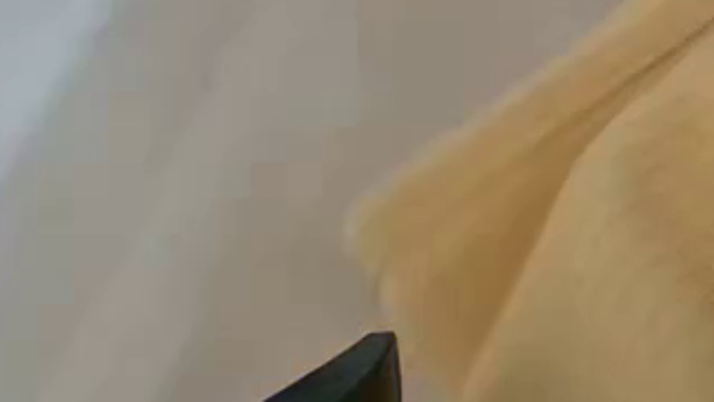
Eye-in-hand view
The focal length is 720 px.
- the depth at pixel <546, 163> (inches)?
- I'd say 5.5 inches.
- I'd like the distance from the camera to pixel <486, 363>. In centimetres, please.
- The depth is 12.5 centimetres.
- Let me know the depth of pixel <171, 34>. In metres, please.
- 0.218 metres, roughly.
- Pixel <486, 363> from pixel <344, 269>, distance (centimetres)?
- Best guess: 4.9 centimetres.
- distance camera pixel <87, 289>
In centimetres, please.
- Depth: 18.6 centimetres.
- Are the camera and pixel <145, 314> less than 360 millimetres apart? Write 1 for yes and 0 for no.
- 1
